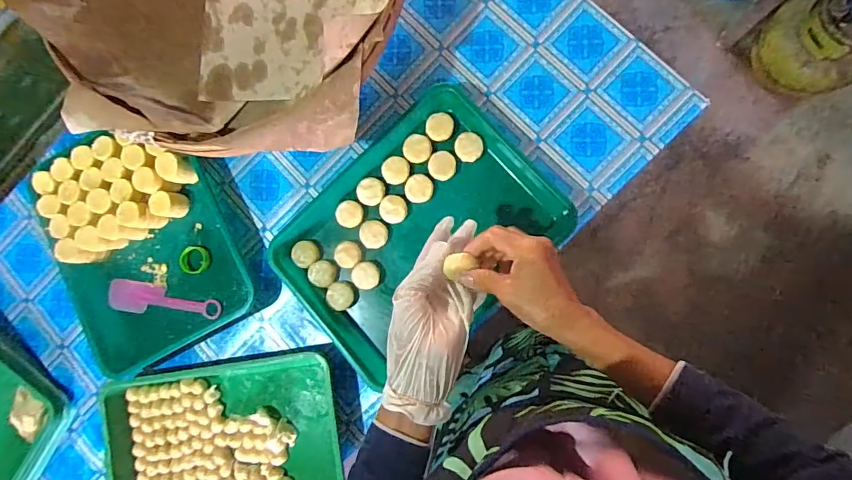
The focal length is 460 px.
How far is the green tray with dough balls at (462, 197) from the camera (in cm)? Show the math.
Opposite edges: (324, 330), (515, 149)
True span parallel to the image plane ~ 37.4 cm
Span in pixels = sqrt((515 - 324)**2 + (330 - 149)**2) = 263 px
Depth = focal length * true span / span in pixels = 460 * 37.4 / 263 = 65.4 cm
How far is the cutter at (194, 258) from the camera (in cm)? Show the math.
Opposite edges: (178, 260), (211, 260)
True span parallel to the image plane ~ 5.2 cm
Span in pixels = 211 - 178 = 33 px
Depth = focal length * true span / span in pixels = 460 * 5.2 / 33 = 72.5 cm
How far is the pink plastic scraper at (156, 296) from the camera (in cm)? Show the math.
Opposite edges: (107, 293), (222, 309)
True span parallel to the image plane ~ 18.3 cm
Span in pixels = sqrt((222 - 107)**2 + (309 - 293)**2) = 116 px
Depth = focal length * true span / span in pixels = 460 * 18.3 / 116 = 72.6 cm
